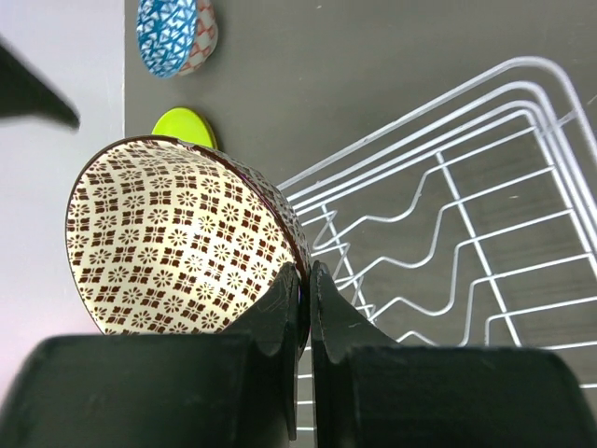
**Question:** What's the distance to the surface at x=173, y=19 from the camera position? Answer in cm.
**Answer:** 44.7 cm

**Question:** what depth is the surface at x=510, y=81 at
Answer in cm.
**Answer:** 26.2 cm

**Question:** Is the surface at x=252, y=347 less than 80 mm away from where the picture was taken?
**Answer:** yes

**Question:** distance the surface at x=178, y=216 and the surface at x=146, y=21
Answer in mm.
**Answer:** 376 mm

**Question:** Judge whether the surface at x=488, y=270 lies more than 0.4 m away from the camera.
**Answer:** no

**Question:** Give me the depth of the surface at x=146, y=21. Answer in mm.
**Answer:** 441 mm

